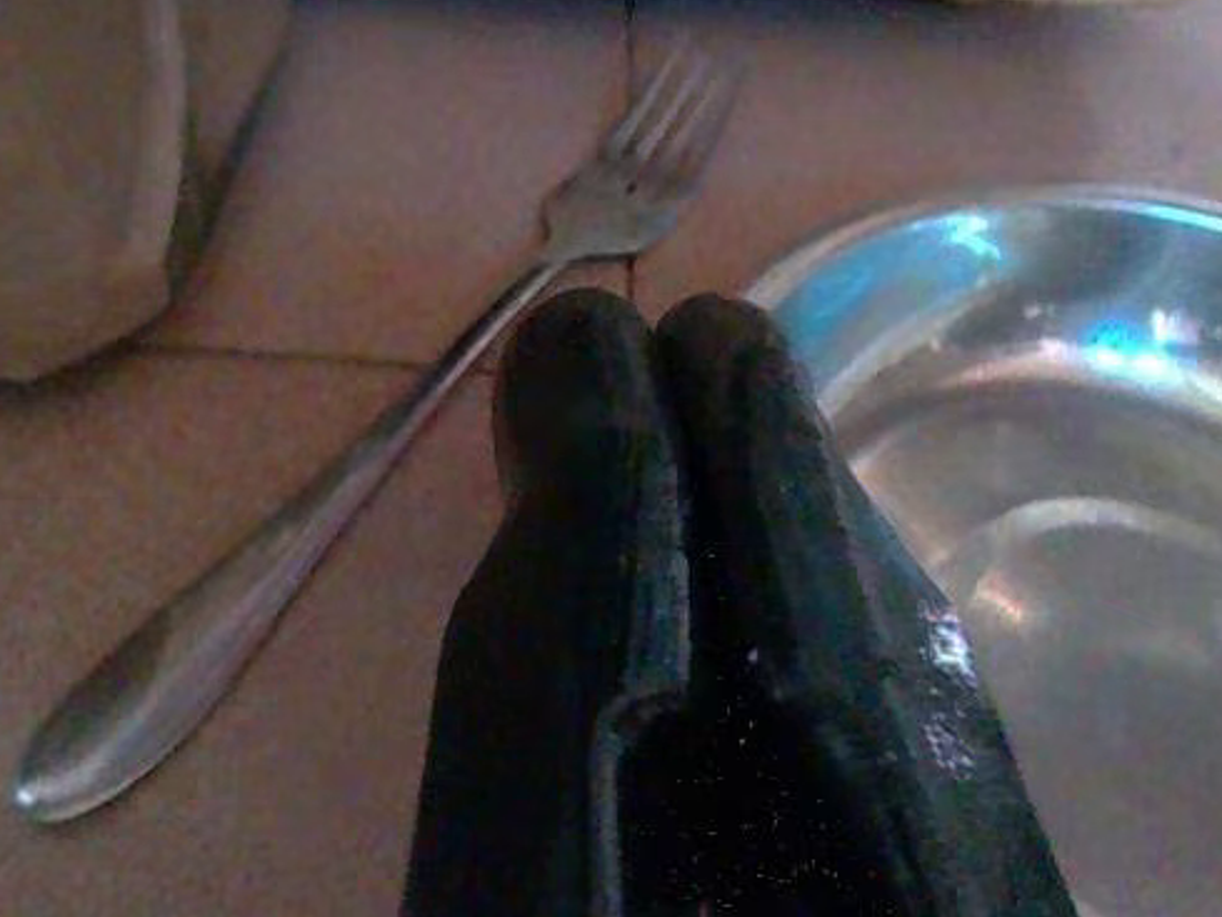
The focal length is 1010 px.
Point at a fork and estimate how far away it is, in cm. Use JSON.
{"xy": [376, 473], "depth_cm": 15.7}
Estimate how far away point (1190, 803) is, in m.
0.145
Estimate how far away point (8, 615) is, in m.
0.137
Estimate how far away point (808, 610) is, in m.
0.060
